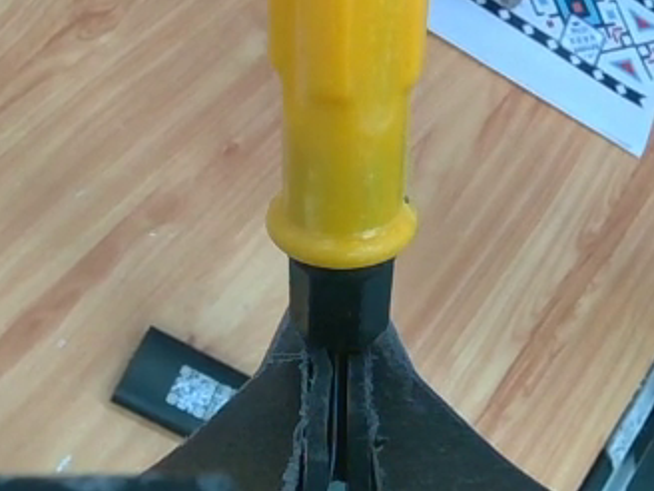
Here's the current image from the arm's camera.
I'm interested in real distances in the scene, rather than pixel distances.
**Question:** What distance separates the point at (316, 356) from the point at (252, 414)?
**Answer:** Roughly 2.1cm.

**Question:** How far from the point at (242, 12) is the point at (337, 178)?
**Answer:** Roughly 40.9cm.

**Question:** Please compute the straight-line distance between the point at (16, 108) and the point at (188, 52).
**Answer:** Roughly 9.5cm.

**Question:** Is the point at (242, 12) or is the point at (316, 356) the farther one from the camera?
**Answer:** The point at (242, 12).

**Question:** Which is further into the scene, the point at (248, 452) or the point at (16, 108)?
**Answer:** The point at (16, 108).

